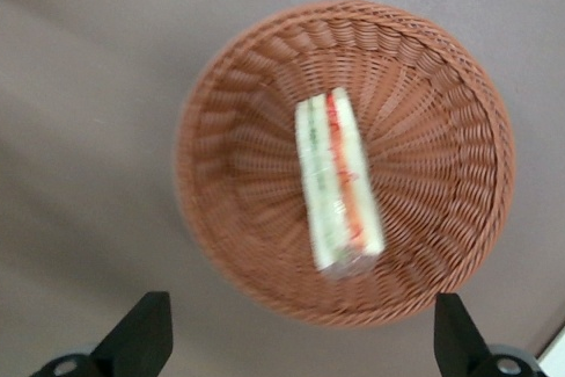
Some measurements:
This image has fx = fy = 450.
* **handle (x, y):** Not in view
* **wedge (x, y):** x=339, y=183
